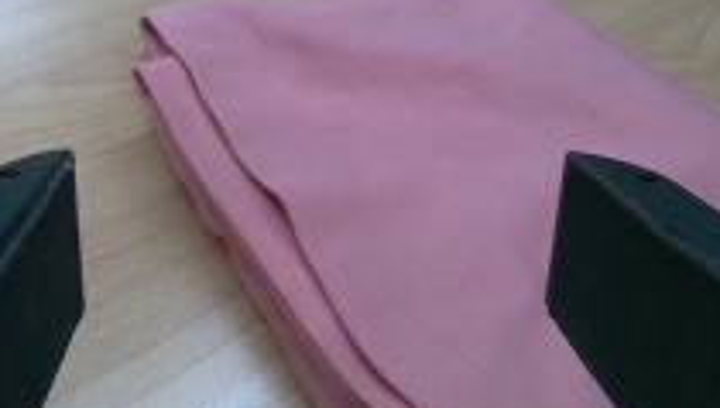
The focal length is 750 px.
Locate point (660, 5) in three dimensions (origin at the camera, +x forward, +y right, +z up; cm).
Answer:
(32.6, 12.4, 8.4)

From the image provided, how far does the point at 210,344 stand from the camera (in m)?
0.19

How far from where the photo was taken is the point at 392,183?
0.680ft

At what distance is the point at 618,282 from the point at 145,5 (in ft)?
0.75

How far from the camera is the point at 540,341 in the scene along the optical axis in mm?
177

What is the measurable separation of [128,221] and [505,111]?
116mm

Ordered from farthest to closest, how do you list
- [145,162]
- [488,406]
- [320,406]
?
[145,162] → [320,406] → [488,406]

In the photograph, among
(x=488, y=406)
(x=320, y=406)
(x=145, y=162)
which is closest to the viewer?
(x=488, y=406)

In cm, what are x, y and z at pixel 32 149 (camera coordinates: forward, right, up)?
(22.0, -10.2, 1.7)

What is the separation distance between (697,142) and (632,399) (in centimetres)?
15.4

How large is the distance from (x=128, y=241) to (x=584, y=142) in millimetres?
134

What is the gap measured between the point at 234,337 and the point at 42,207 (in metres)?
0.12

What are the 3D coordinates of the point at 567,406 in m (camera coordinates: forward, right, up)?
(0.166, 0.042, -0.042)

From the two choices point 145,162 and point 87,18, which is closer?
point 145,162

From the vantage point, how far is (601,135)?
22.6 cm

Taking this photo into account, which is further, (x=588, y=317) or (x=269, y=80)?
(x=269, y=80)

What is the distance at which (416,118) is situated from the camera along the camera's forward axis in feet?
0.74

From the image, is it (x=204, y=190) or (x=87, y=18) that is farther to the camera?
(x=87, y=18)

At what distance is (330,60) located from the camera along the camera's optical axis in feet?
0.77

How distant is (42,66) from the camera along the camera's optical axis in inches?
9.51

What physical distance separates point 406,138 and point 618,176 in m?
0.13

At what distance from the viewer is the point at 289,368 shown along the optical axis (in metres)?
0.19

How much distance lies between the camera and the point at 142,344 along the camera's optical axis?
0.19m
